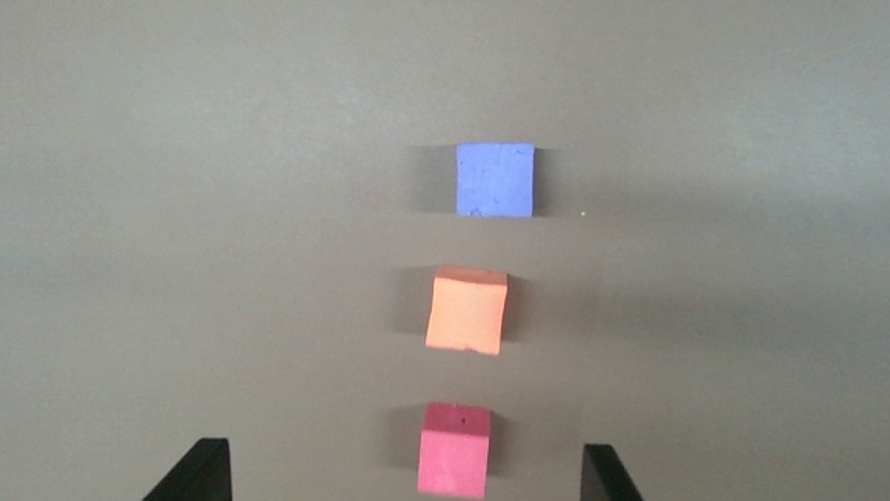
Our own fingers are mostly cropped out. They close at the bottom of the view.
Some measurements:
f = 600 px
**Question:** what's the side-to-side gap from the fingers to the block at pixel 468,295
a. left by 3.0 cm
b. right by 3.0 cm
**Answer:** b.

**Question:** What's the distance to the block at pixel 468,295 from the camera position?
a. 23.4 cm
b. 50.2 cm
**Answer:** b.

